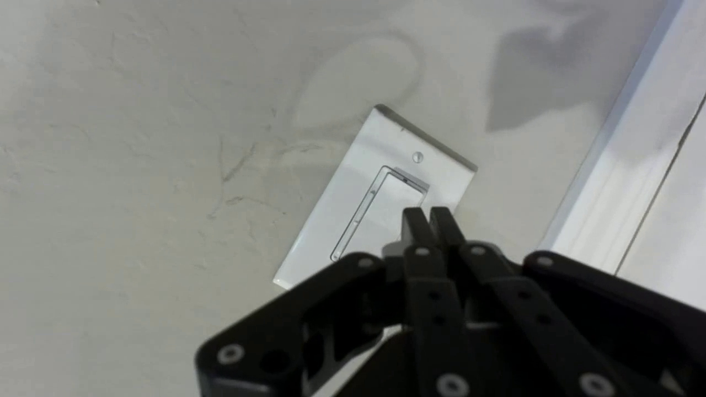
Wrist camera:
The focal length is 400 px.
1. Distance between point (503, 41) and point (338, 273) please
[cm]
approx. 22.5 cm
2. Find the depth of point (338, 273). [cm]
approx. 11.5 cm
3. Measure point (496, 166) to point (276, 262), straight line. [cm]
approx. 15.7 cm
4. Order point (251, 366) and point (496, 166) by distance to the camera: which is closest?
point (251, 366)
5. what's the real distance point (251, 366) to point (116, 187)
[cm]
approx. 19.0 cm
6. What's the distance to point (503, 41) from the camera position (cm)?
approx. 26.9 cm
7. How far is point (60, 196) from where the picture was taken (cm)?
approx. 22.5 cm
8. Need depth of point (116, 187) from the camera. [cm]
approx. 23.0 cm
